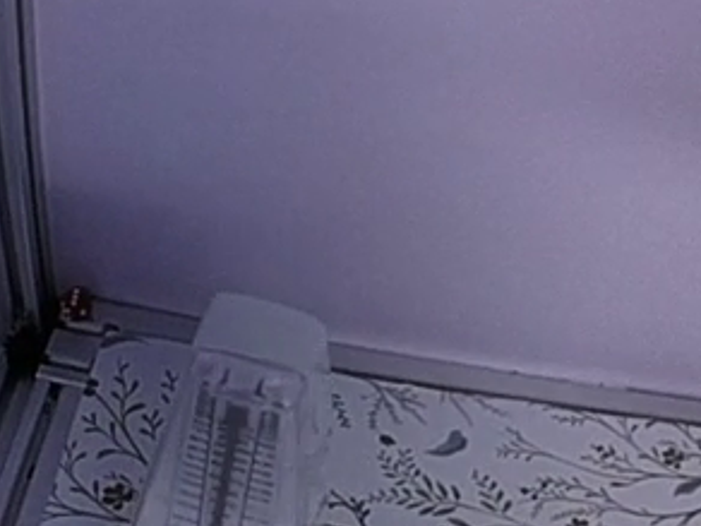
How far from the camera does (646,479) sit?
48.1 centimetres

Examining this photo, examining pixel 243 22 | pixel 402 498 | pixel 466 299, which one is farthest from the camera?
pixel 466 299

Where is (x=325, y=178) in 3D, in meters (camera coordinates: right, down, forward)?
(-0.013, -0.045, 0.437)

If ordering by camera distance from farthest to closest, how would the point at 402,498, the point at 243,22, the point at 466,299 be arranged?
1. the point at 466,299
2. the point at 402,498
3. the point at 243,22

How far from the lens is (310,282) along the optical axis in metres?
0.49

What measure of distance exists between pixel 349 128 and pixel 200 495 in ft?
0.68

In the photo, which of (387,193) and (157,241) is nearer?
(387,193)

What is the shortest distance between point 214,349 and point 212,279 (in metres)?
0.25

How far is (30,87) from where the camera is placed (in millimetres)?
398

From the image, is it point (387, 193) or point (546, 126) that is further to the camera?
point (387, 193)

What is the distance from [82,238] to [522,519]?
12.16 inches

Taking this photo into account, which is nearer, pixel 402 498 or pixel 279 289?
pixel 402 498

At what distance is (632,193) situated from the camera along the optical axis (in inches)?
16.85

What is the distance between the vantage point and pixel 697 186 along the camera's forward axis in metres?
0.42

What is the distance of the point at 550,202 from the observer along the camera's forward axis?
1.432ft

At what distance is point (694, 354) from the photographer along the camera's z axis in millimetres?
512

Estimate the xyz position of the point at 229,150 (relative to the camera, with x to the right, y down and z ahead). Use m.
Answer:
(-0.064, -0.060, 0.427)

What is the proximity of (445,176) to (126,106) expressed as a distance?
0.17 metres

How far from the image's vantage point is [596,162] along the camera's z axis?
417 millimetres

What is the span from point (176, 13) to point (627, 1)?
21.4 centimetres

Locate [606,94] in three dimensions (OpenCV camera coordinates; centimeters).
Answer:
(12.8, -8.3, 38.9)

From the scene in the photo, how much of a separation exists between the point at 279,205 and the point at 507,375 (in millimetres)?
189

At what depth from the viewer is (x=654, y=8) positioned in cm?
35.6
